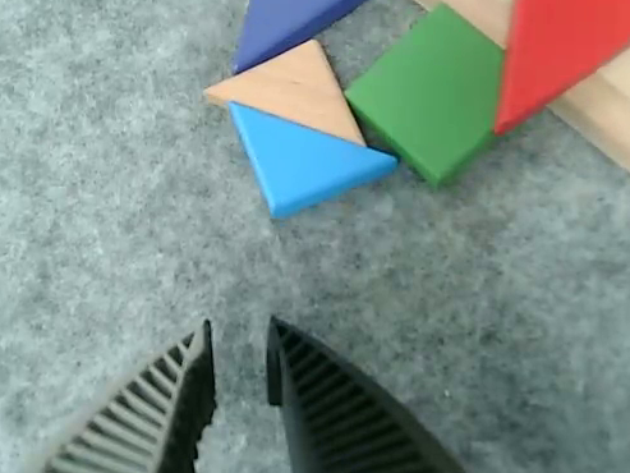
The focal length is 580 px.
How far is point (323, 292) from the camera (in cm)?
14.9
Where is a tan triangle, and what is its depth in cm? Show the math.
Position in the image: (297, 88)
Edges: (284, 118), (305, 43)
Apparent size = √((305 - 284)² + (118 - 43)²) = 78 px
Actual size ≈ 2.2 cm
Depth = focal length · actual size / apparent size = 580 · 2.2 / 78 = 16.4 cm
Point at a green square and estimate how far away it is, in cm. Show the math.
Position in the image: (430, 95)
Edges: (389, 142), (494, 44)
Apparent size = √((494 - 389)² + (142 - 44)²) = 144 px
Actual size ≈ 3.6 cm
Depth = focal length · actual size / apparent size = 580 · 3.6 / 144 = 14.5 cm
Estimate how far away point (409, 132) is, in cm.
14.2
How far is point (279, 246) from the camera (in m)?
0.153
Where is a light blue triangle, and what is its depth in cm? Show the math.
Position in the image: (304, 166)
Edges: (285, 216), (314, 130)
Apparent size = √((314 - 285)² + (216 - 130)²) = 91 px
Actual size ≈ 2.3 cm
Depth = focal length · actual size / apparent size = 580 · 2.3 / 91 = 14.7 cm
